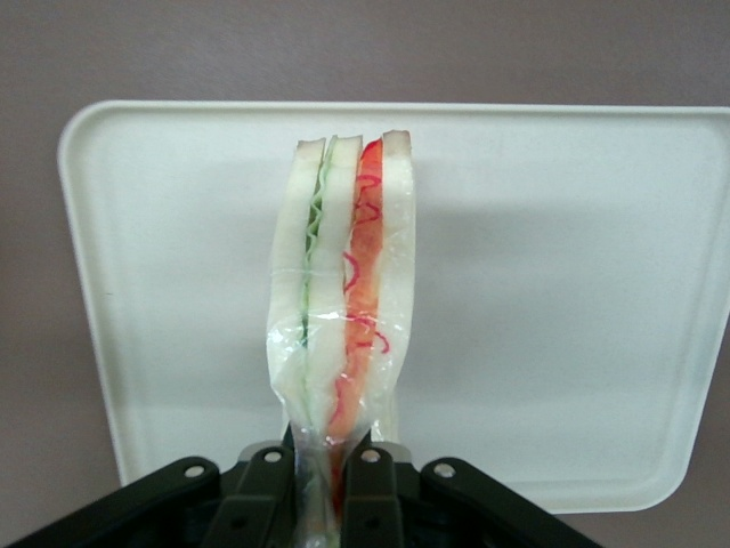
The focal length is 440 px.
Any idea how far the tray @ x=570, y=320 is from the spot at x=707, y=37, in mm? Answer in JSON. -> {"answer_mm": 165}
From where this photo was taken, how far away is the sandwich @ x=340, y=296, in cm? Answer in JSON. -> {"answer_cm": 14.2}
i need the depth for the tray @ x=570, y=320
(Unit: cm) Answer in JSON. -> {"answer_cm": 27.2}
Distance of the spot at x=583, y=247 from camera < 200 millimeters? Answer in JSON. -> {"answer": false}
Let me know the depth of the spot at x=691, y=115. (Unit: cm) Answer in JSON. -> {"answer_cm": 24.1}
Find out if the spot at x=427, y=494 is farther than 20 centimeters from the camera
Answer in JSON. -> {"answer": false}
